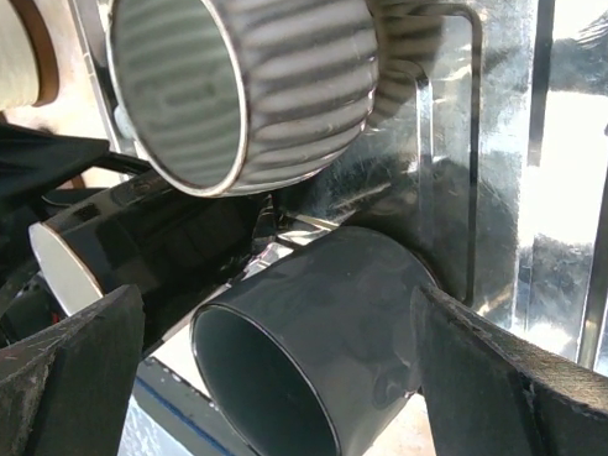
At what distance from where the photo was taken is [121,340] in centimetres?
12.6

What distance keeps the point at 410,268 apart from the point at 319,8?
0.121m

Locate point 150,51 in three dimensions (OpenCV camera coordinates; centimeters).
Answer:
(-6.2, -7.1, 21.3)

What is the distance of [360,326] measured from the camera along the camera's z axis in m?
0.214

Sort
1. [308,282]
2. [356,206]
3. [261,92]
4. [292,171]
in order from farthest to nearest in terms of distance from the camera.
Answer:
[356,206] → [308,282] → [292,171] → [261,92]

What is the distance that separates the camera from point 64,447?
9.4 cm

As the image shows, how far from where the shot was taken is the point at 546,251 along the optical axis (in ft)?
0.668

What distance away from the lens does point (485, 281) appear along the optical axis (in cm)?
23.0

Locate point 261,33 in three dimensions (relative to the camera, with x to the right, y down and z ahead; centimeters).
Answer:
(-1.3, -5.9, 16.1)

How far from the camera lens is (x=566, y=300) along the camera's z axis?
0.677 ft

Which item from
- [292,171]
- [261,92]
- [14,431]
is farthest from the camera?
[292,171]

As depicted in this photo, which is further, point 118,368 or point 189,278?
point 189,278

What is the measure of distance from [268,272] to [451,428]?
125 millimetres

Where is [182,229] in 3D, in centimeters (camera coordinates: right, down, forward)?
(-5.1, 0.0, 22.5)

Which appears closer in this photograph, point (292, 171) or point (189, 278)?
point (292, 171)

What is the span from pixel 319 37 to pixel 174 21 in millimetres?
71

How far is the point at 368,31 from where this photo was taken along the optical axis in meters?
0.186

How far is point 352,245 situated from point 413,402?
0.113m

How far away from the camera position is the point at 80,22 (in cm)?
35.2

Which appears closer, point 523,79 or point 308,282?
point 523,79

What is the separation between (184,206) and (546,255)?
5.76 inches

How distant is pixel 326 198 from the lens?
0.275m

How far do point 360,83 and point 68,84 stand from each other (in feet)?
1.076
